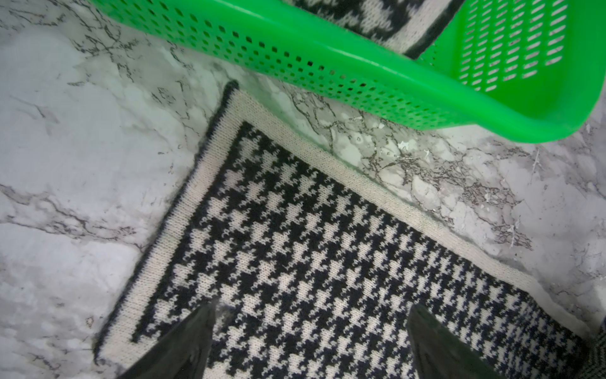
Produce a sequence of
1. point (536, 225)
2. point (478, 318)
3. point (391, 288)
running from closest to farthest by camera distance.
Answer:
point (391, 288) < point (478, 318) < point (536, 225)

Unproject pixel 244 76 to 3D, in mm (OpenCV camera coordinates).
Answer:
(-50, -89, 174)

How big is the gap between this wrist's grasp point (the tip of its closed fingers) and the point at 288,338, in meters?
0.103

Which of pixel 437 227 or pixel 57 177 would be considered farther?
pixel 437 227

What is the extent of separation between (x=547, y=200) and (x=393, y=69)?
1.025 ft

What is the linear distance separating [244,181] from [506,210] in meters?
0.289

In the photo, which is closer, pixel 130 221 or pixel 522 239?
pixel 130 221

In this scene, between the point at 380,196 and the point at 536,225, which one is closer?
the point at 380,196

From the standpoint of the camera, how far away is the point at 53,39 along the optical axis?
144mm

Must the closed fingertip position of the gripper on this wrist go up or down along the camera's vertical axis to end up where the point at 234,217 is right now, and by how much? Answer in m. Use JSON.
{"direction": "up", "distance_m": 0.032}

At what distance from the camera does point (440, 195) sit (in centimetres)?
22.0

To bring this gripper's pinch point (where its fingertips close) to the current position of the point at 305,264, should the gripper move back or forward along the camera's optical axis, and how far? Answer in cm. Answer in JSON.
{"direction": "forward", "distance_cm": 8.6}

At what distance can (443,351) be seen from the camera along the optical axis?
6.8 centimetres

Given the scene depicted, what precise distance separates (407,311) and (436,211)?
15.9cm

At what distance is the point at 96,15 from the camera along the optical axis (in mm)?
150

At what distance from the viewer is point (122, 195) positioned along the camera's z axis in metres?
0.151

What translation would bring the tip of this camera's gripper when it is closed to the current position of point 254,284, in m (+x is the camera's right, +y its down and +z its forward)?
(-0.041, 0.018, 0.076)

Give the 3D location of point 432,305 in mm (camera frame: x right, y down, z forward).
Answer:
(127, 106, 213)

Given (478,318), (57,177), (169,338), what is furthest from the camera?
(478,318)

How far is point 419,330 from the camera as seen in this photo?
0.267 feet

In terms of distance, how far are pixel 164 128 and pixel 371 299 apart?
21.7 cm

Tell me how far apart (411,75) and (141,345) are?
0.231 meters

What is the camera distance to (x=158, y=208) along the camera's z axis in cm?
15.6

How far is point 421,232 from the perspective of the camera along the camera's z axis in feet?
0.693

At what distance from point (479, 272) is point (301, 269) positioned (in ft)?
0.649

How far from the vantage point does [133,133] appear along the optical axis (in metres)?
0.153

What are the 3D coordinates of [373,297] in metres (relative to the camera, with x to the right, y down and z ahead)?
(0.062, 0.090, 0.195)
